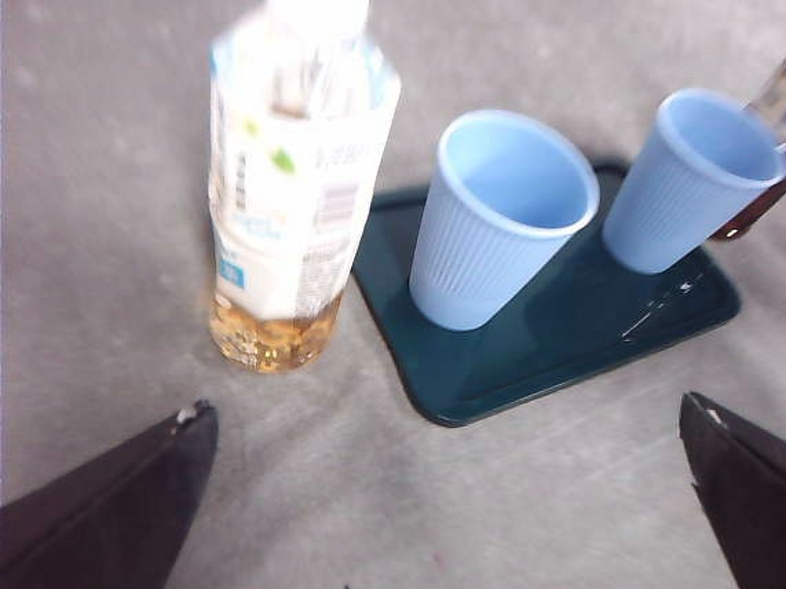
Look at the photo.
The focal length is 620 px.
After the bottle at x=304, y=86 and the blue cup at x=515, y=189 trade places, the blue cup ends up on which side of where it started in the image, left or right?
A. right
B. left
B. left
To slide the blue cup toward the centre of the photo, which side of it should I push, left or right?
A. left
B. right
B. right
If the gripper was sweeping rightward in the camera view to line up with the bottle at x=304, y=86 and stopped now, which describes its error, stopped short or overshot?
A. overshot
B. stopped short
A. overshot
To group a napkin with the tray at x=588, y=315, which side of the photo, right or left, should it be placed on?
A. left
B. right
B. right
